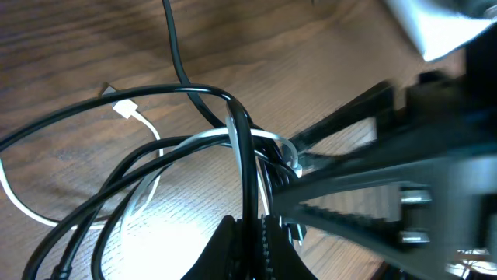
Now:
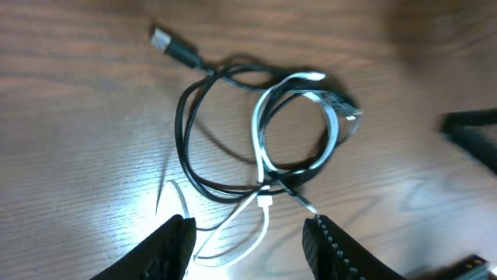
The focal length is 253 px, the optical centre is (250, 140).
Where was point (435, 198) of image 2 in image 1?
hidden
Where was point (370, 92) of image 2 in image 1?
[274, 91]
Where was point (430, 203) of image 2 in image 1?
hidden
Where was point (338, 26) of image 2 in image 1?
[209, 41]
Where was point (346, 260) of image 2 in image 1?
on the gripper
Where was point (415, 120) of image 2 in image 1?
[332, 97]
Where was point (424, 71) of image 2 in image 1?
[320, 49]
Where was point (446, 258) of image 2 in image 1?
hidden
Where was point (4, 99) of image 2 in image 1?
out of view
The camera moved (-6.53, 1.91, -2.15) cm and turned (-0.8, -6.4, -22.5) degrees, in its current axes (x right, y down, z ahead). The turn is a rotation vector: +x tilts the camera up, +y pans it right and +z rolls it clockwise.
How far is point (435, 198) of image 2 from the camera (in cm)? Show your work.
In image 1: hidden, so can't triangulate
Depth by eye ≈ 40.1 cm
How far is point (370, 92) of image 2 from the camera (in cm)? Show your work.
In image 1: (274, 91)
Lens distortion: small
Without the rotation = (274, 91) rotated by (0.8, 6.4, 22.5) degrees = (320, 105)
Disparity in x = 320 - 370 = -50 px
Pixels from centre = 320 - 250 = 70 px
Depth = (focal length · move right - pixels from centre · move ahead) / disparity = (253 · (-6.53) - 70 · (-2.15)) / (-50) = (-1652.09 - (-150.5)) / (-50) = -1501.59 / (-50) = 30.0 cm
